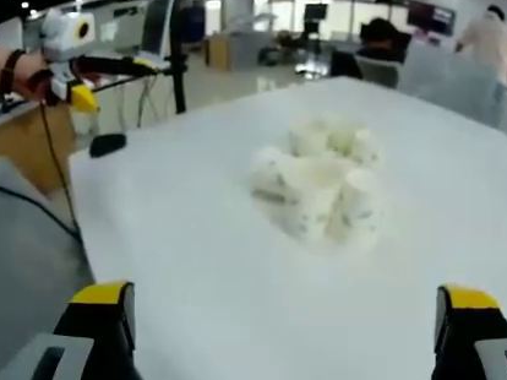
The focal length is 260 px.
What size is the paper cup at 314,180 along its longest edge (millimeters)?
102

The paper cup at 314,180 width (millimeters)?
58

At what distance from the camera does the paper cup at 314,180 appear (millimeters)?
299

